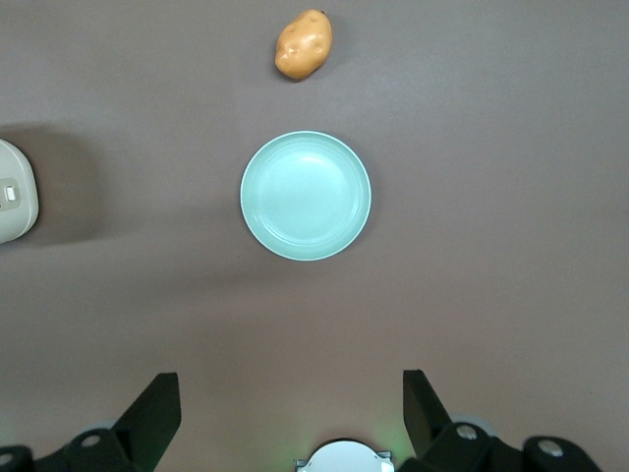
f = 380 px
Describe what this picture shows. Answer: A potato and an empty turquoise plate lie on a plain grey surface, with part of a white object at the left edge and black gripper parts at the bottom.
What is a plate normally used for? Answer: It is normally used for serving and eating food.
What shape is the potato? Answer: It is a slightly lumpy oval.
How far is the spot at pixel [120, 51] from where the picture was taken? Answer: 54.1 cm
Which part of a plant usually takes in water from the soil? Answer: The roots
